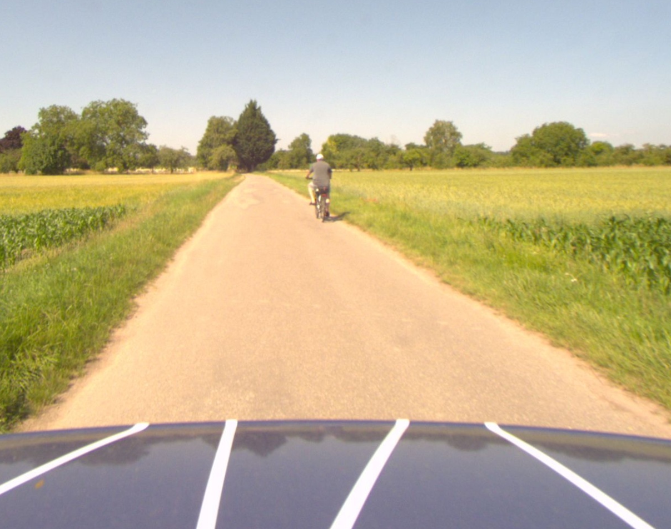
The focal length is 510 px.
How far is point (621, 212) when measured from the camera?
16.3 metres

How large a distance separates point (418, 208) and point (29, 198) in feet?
60.3

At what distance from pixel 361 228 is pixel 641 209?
29.9 ft

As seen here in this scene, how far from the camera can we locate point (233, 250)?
31.4ft

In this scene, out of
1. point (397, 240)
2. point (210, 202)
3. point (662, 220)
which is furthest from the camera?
point (210, 202)

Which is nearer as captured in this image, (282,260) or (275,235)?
(282,260)

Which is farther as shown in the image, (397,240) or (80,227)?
(80,227)

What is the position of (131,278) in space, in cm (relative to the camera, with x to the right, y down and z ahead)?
(-273, 24, 649)

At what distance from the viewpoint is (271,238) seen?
11.0 m

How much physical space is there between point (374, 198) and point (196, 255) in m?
12.0

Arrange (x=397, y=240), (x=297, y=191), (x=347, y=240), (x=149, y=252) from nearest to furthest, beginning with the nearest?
(x=149, y=252) < (x=397, y=240) < (x=347, y=240) < (x=297, y=191)

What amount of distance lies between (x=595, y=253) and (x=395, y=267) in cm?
457

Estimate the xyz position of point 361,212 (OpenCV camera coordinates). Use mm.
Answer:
(683, -1600, 15849)

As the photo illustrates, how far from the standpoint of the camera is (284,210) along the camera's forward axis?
57.5 feet

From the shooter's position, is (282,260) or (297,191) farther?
(297,191)

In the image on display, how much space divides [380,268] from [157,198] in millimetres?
15281

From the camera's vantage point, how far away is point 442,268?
7.89 m

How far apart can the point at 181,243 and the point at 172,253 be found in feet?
2.84

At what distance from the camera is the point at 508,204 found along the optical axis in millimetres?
18149

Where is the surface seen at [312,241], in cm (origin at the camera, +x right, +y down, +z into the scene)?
(-54, -47, 1070)

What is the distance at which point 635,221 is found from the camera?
1636cm

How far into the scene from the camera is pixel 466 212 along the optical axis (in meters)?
17.1

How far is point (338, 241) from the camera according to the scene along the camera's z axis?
1098 cm
